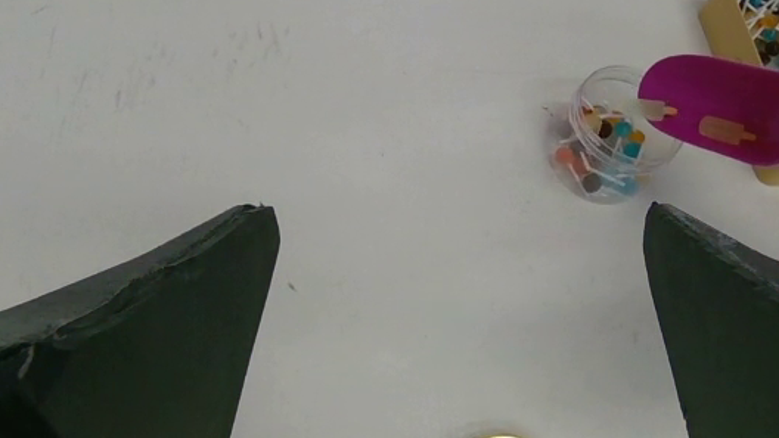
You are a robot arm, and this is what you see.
[INFO] sideways offset of the magenta scoop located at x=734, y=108 from fingertips (millimeters): right 171
[INFO] the jar from gripper fingertips (millimeters): 326
[INFO] the magenta scoop axial distance ahead of gripper (millimeters): 192
